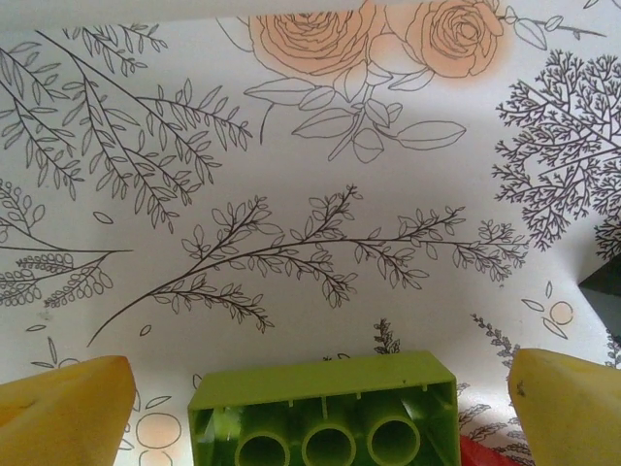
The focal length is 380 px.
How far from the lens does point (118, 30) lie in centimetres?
10.3

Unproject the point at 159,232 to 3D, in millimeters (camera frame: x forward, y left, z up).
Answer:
(106, 43, 0)

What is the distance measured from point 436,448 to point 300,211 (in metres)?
0.07

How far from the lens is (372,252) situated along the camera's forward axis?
0.362 ft

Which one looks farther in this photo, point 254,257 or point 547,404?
point 254,257

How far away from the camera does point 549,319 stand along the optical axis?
115mm

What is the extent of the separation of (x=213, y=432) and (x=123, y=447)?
0.099 ft

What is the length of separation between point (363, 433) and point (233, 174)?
77mm

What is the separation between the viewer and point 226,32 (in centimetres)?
10.5

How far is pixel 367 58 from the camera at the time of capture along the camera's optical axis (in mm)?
108

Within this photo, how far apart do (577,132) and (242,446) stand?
0.13 meters

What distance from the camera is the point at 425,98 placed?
109mm

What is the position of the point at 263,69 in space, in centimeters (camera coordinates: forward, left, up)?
(10.6, 1.4, 4.6)

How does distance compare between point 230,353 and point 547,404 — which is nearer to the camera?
point 547,404

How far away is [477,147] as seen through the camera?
111 mm

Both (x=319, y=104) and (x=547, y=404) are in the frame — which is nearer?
(x=547, y=404)

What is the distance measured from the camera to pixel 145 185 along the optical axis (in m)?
0.10

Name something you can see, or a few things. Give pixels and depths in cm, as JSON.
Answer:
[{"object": "upturned lime brick", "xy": [326, 417], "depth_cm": 9.4}]
